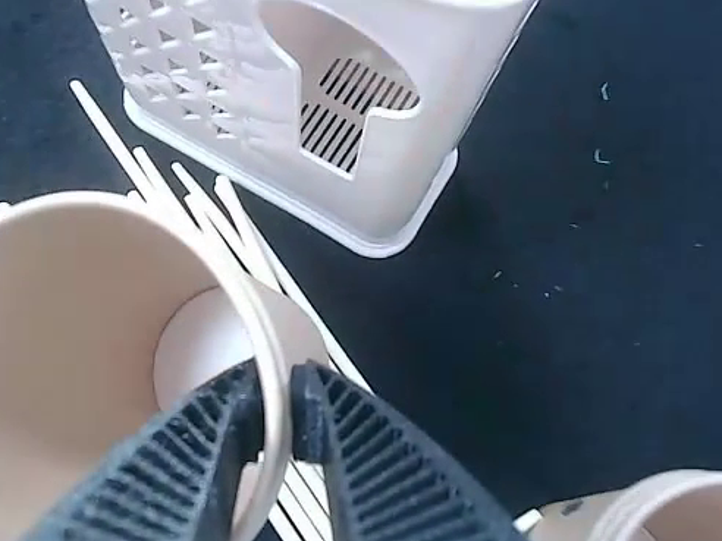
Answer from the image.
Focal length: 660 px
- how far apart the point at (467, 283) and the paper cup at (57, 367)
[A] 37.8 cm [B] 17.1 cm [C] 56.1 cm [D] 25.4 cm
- B
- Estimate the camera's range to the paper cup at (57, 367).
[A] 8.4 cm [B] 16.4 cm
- B
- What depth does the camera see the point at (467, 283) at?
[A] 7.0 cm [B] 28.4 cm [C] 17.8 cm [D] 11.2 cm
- B
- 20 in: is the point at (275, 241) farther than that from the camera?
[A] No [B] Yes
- A
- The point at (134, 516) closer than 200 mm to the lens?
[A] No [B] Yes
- B
